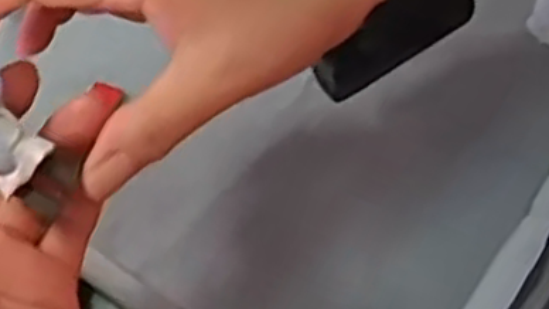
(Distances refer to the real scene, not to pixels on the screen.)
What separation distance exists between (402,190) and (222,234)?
0.088 m

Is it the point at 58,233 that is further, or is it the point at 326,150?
the point at 326,150

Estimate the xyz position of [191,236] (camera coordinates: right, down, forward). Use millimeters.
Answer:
(-38, 38, 430)

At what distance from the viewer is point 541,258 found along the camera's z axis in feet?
1.329

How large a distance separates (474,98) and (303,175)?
0.304ft

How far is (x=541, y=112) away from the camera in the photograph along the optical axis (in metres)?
0.456

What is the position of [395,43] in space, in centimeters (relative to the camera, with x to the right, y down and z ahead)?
(5.0, -4.6, 39.6)

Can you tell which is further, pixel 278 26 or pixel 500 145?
pixel 500 145

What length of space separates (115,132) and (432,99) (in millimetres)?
207

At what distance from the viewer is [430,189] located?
0.447 metres

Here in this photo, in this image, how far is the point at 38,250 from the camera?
0.309m

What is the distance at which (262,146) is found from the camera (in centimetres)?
44.2

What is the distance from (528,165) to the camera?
44.8 centimetres

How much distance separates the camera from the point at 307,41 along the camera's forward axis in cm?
31.7

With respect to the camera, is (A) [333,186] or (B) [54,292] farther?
(A) [333,186]

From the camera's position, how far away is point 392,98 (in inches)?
18.18

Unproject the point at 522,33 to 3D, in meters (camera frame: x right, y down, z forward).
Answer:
(0.121, -0.059, 0.468)

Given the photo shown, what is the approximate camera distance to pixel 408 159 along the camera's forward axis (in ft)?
1.479

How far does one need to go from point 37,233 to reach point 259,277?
145mm

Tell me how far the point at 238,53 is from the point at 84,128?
0.186 ft

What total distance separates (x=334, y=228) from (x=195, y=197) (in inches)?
2.63
